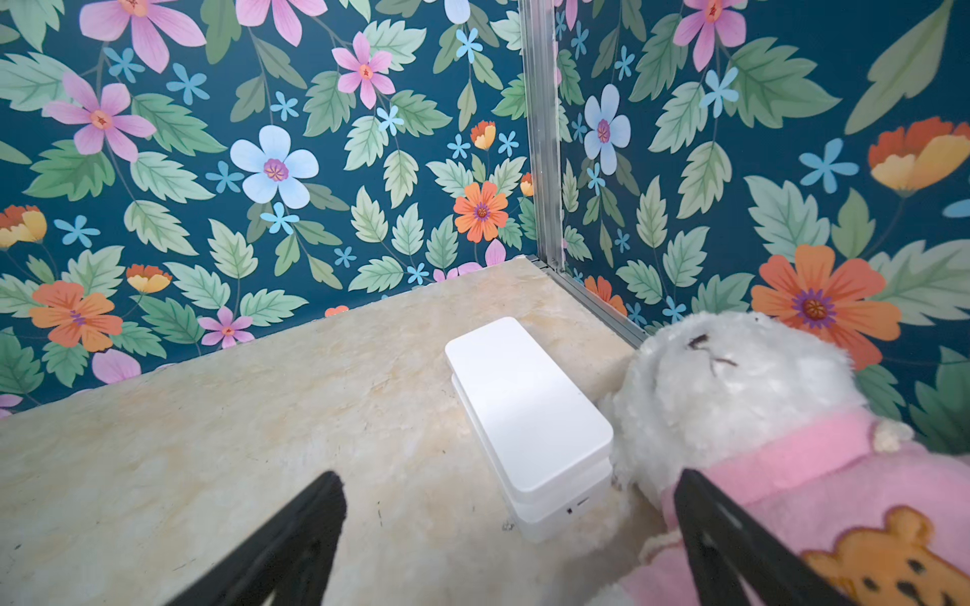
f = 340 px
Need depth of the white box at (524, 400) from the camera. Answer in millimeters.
232 mm
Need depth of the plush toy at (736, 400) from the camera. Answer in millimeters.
150 mm
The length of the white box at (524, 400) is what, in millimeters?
152 mm
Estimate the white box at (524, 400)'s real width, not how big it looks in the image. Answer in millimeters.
73 mm
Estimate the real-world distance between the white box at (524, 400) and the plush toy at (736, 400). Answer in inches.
4.8 in
